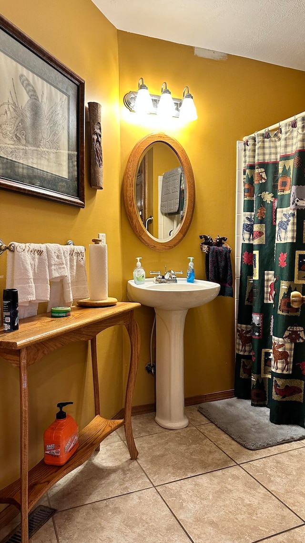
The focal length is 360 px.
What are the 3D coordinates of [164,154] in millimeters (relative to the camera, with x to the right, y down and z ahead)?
(79, -755, 2354)

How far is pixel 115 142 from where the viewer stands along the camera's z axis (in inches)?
86.6

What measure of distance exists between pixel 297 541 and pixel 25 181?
170cm

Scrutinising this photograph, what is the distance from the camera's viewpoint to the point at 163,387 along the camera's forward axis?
7.24 feet

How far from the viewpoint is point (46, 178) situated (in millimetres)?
1589

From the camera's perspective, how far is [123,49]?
2232 mm

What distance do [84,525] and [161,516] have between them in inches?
11.9

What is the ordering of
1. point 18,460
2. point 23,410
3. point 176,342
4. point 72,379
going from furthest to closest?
point 176,342, point 72,379, point 18,460, point 23,410

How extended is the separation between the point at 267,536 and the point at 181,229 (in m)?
1.65

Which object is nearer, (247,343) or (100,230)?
(100,230)

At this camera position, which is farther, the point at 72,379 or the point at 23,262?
the point at 72,379

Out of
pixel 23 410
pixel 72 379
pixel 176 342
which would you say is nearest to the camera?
pixel 23 410

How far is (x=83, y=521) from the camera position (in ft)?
4.69

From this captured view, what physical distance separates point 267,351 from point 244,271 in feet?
1.80

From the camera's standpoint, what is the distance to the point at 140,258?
2.31 metres

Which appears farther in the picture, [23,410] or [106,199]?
[106,199]

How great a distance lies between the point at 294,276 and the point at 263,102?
4.43 feet

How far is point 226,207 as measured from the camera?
2557 mm

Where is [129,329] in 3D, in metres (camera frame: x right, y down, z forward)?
(-0.11, 0.30, 1.84)

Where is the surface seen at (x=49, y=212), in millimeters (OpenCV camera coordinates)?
(-462, -267, 1635)

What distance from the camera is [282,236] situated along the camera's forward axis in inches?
84.7

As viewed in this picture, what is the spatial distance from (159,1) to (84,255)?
147cm

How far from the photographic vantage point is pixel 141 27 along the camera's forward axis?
86.4 inches
